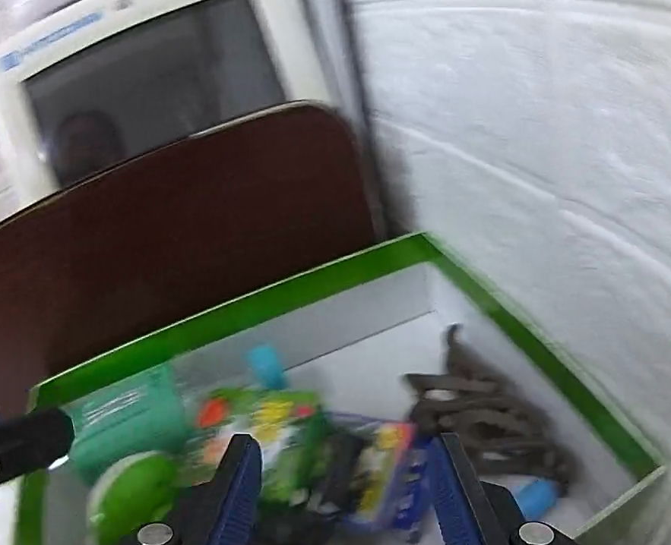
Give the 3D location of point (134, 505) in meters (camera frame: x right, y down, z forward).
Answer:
(-0.092, 0.103, 0.179)

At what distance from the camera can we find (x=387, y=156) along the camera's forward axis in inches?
12.01

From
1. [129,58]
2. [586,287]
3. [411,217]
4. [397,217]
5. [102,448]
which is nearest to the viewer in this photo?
[586,287]

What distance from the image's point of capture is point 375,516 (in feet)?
0.57

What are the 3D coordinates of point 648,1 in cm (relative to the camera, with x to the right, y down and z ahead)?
(8.1, -7.6, 8.8)

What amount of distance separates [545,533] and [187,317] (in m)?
0.23

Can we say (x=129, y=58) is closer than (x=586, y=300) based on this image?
No

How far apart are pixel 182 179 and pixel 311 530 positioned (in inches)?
7.29

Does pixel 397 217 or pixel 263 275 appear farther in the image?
pixel 397 217

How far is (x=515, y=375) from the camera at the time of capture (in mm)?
231

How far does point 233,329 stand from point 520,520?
226 mm

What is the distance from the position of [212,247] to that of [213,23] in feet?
0.47

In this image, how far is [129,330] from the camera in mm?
266

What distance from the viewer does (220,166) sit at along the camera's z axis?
245 mm

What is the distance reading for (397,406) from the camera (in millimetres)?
264

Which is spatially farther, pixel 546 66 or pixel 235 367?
pixel 235 367

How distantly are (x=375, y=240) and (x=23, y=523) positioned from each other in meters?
0.26

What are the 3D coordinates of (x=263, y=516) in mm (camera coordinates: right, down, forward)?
(-29, 95, 165)

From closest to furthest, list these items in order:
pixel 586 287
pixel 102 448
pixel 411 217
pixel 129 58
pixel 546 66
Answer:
pixel 546 66, pixel 586 287, pixel 102 448, pixel 129 58, pixel 411 217

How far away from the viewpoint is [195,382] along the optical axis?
0.29 metres

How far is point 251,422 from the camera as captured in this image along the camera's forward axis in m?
0.21

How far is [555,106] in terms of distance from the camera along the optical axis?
14.4 centimetres

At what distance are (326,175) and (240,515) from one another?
0.21 m
